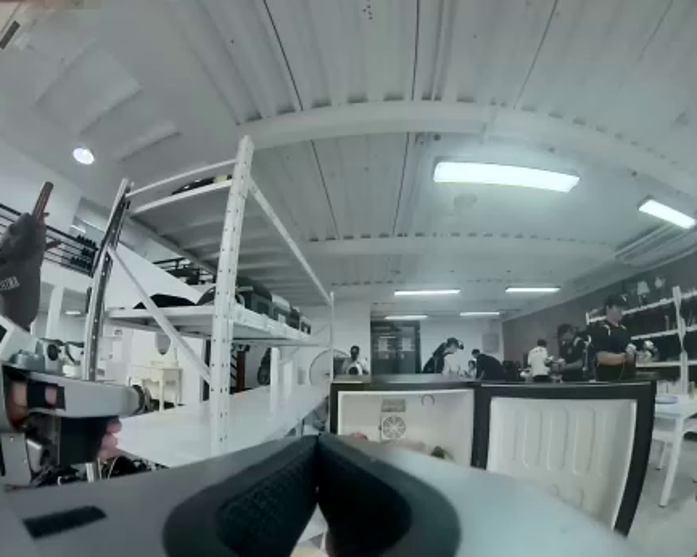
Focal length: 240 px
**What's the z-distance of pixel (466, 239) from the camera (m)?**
3.288

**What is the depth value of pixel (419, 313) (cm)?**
526.4

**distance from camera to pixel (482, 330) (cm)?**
526.9

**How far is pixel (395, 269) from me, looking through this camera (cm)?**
441.4

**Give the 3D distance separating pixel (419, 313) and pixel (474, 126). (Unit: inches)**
167.7

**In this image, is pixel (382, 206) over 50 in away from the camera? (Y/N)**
Y.

